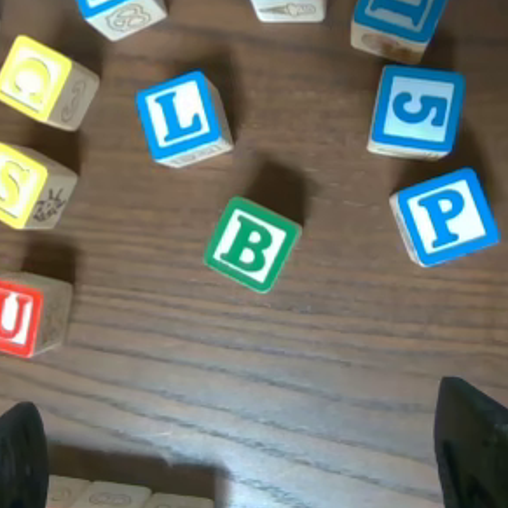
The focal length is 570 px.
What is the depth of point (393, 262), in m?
0.244
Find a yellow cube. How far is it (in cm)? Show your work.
Position in the image: (4, 184)
Endpoints: (4, 224), (39, 154)
Span in pixels = sqrt((39 - 4)^2 + (224 - 154)^2) = 78 px
Real span: about 3.5 cm
Distance from the camera = focal length * real span / span in pixels = 570 * 3.5 / 78 = 25.6 cm
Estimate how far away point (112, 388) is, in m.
0.271
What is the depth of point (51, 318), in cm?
25.7
